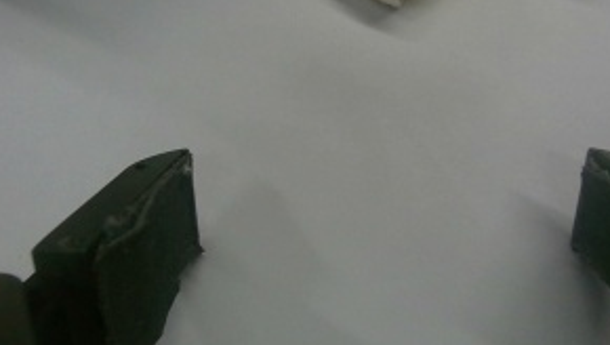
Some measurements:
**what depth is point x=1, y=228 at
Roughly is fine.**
~11 cm

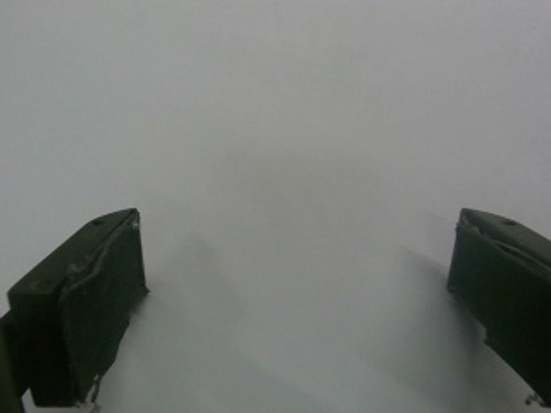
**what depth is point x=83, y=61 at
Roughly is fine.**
~17 cm

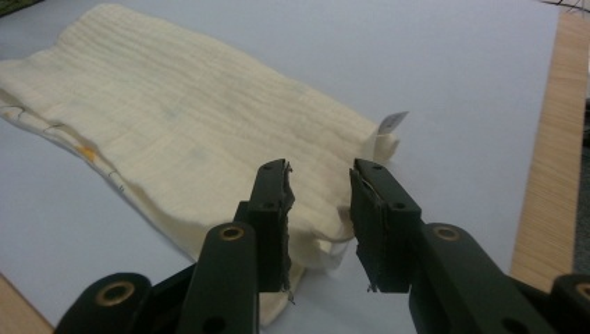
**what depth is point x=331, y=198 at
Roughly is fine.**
~17 cm

